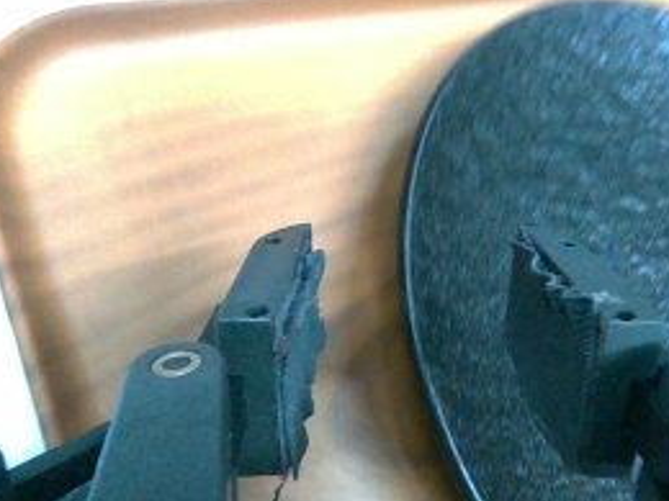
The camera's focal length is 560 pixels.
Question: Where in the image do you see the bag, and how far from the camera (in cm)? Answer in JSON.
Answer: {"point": null, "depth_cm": null}

Question: Tell me how far into the scene the spot at pixel (27,219) sits, measured from the camera. Give it in cm. A rough figure will do. Answer in JSON.
Answer: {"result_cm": 13}

Question: What's the range from the camera to the brown wooden tray @ (137,140)? Give it in cm. A rough figure will do. Answer in JSON.
Answer: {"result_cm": 14}

Question: what depth is the spot at pixel (449,258) at
Give it in cm. A rough figure will do. Answer in JSON.
Answer: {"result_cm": 14}

